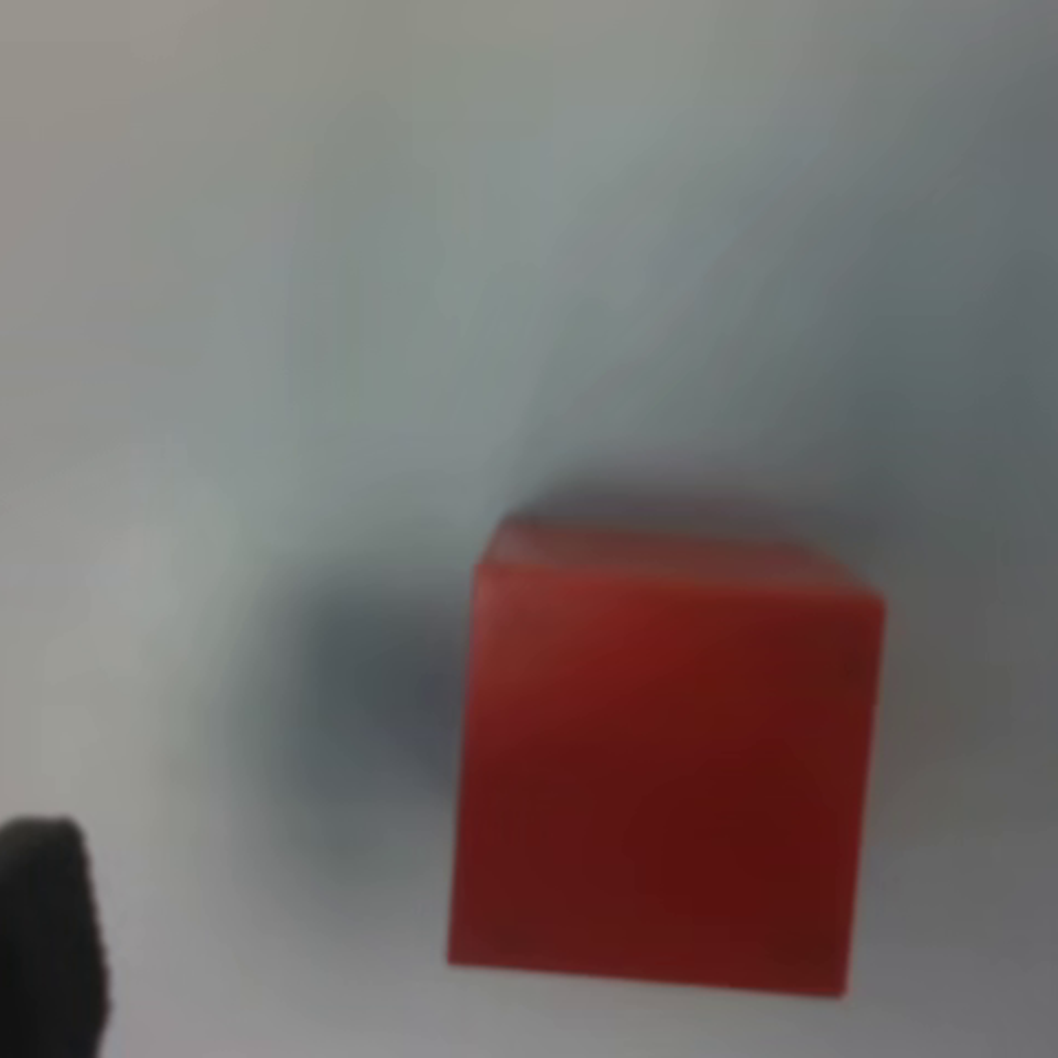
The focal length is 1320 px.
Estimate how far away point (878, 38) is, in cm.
16.5
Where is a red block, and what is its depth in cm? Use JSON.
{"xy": [664, 752], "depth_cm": 13.2}
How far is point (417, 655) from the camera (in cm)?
17.2
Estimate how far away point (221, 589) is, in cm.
17.2
